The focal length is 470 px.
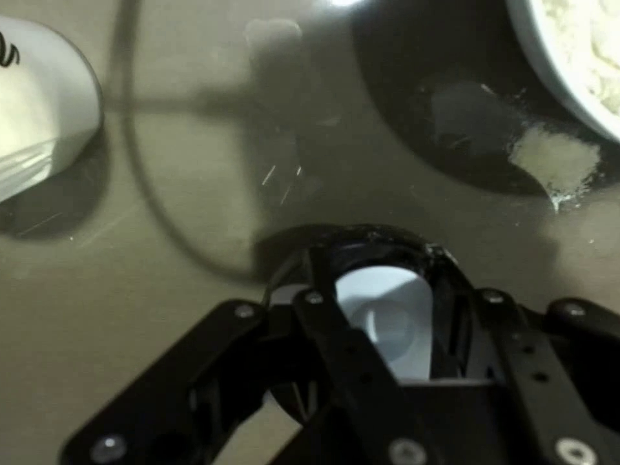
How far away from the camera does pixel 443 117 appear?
0.21 meters

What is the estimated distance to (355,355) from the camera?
9.5cm

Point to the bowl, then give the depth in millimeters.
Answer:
(558, 74), 143 millimeters

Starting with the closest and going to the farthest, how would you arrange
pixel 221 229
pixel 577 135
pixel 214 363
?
pixel 214 363
pixel 577 135
pixel 221 229

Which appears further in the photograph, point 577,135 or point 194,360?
point 577,135

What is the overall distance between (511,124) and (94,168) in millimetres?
201

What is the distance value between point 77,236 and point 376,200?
0.528 feet

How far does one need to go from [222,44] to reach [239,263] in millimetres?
108

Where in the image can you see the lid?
[374,251]

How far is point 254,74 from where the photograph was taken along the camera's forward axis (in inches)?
8.44

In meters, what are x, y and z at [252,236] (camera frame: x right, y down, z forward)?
(-0.030, 0.002, 0.244)

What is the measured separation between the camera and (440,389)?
0.312ft

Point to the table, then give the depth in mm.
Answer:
[71,361], 285 mm

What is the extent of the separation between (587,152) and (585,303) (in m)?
0.12

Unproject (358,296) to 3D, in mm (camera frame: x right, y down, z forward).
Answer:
(16, 22, 162)

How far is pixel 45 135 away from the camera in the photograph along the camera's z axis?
183 millimetres

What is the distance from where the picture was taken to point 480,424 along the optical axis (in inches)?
3.40

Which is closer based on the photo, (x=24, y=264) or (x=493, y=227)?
(x=493, y=227)

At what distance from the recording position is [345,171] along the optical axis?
22.7 cm

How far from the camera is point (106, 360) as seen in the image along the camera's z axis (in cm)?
28.2
